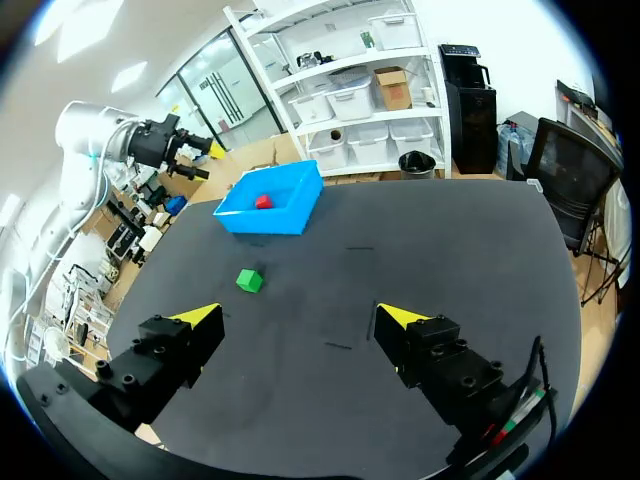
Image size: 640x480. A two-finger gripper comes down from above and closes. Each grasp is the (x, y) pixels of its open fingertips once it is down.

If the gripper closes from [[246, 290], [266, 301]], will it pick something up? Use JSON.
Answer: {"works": false, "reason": "finger_hits_object"}

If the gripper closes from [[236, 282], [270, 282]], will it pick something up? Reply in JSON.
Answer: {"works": true}

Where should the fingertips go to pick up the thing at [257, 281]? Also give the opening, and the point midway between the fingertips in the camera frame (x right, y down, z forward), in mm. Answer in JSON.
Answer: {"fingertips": [[245, 301], [260, 266]], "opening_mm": 75, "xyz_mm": [-99, 91, 366]}

